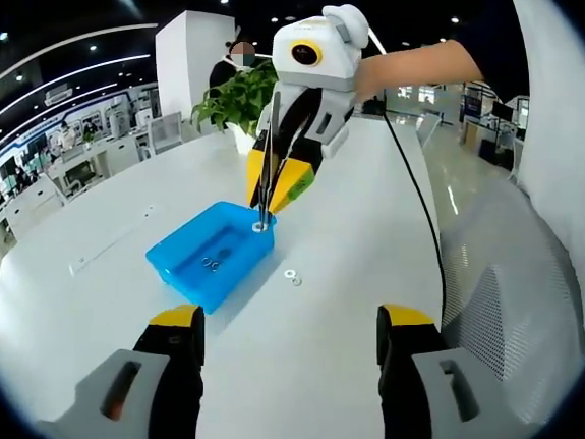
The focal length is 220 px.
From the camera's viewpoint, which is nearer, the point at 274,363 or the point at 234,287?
the point at 274,363

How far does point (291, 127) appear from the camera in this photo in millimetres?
190

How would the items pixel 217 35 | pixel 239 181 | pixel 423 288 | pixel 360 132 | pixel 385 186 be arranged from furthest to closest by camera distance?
pixel 217 35 > pixel 360 132 > pixel 239 181 > pixel 385 186 > pixel 423 288

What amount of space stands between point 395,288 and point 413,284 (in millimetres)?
30

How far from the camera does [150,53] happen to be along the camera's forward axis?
2.946 meters

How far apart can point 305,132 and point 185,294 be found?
0.706 feet

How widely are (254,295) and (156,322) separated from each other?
0.187 m

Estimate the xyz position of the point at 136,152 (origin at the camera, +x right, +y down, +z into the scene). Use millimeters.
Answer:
(-1851, -781, 1970)

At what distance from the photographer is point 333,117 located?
168mm

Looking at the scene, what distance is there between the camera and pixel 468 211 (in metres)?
0.283

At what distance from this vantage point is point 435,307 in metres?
0.217

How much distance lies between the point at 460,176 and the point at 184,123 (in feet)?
13.728

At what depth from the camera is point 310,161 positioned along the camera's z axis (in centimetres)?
16.4

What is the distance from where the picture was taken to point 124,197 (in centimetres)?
51.6

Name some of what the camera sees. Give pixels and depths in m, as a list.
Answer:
- small washer (261,227): 0.180 m
- tweezers (267,161): 0.169 m

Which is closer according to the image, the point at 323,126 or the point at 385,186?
the point at 323,126

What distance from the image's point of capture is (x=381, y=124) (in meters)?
1.336

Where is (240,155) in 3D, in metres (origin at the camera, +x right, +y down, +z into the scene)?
(-0.190, -0.234, 0.747)
